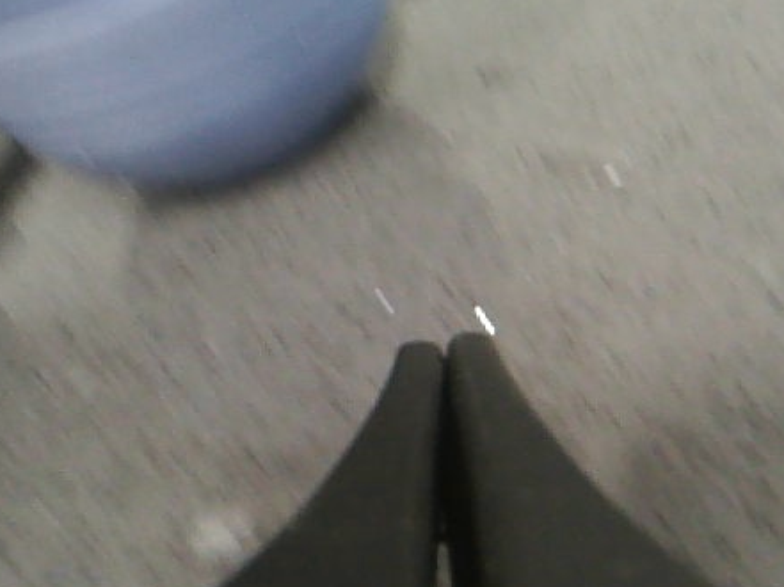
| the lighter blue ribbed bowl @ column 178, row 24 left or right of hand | Left |
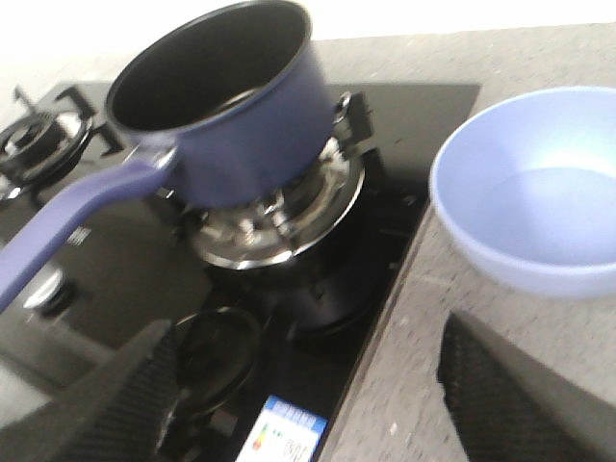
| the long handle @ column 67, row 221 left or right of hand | Left |
